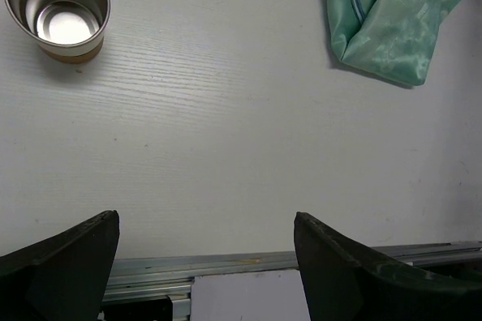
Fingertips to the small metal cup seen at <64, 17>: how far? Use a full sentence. The distance separating the small metal cup seen at <64, 17> from the fingertips is 11.7 inches.
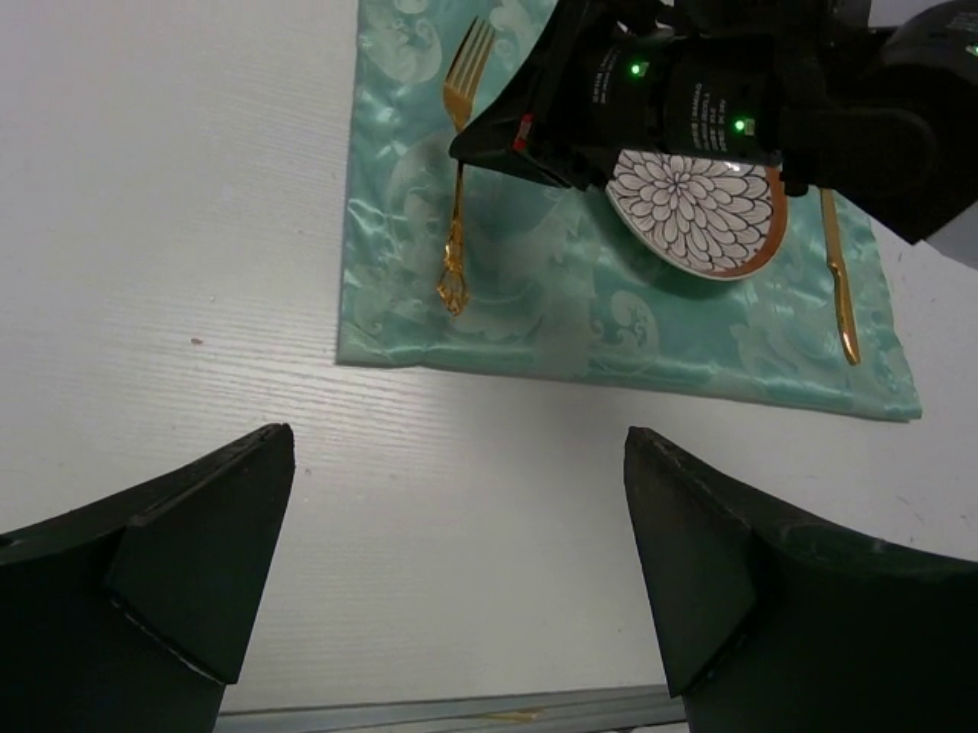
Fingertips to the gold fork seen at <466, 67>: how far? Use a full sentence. The distance separating the gold fork seen at <466, 67> from the fingertips is 13.7 inches.
